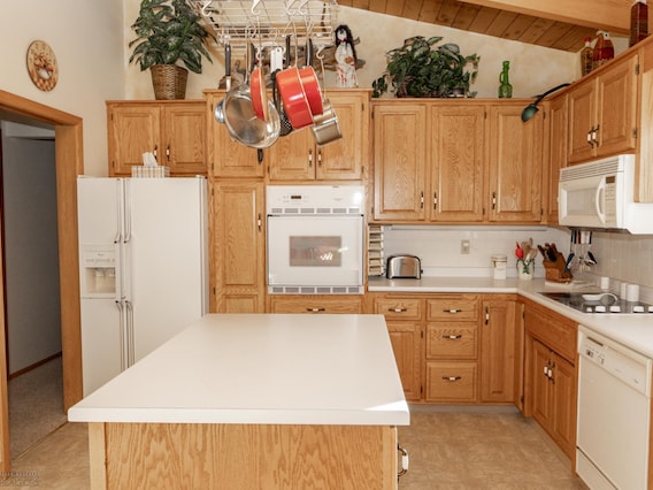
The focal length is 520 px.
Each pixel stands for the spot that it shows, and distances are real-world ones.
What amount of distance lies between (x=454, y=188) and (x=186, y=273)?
6.38ft

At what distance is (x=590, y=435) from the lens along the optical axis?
2.42 metres

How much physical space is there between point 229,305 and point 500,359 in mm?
1899

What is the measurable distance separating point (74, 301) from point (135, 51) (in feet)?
6.00

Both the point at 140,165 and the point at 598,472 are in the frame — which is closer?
the point at 598,472

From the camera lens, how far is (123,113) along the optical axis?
12.8ft

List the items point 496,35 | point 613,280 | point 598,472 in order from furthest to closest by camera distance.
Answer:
point 496,35 → point 613,280 → point 598,472

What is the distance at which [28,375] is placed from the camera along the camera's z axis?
15.2ft

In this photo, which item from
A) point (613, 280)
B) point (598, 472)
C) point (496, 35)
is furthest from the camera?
point (496, 35)

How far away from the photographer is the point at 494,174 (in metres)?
3.71

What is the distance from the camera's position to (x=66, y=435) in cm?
329

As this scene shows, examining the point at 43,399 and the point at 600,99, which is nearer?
the point at 600,99

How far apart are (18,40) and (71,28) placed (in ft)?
1.92

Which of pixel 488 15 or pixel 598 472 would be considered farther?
pixel 488 15

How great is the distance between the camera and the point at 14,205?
4.80 meters

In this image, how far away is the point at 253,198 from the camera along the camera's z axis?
11.7 ft

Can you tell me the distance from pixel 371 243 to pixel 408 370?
3.09ft

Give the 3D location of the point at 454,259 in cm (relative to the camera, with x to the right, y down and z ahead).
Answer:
(102, 11, 413)

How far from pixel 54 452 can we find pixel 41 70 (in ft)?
7.28

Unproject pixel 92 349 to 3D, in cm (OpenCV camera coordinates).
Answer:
(-157, 70, 357)

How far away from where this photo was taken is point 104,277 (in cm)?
363

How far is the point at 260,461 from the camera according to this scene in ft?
4.76

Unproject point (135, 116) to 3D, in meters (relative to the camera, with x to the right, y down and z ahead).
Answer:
(-1.40, -0.94, 3.88)
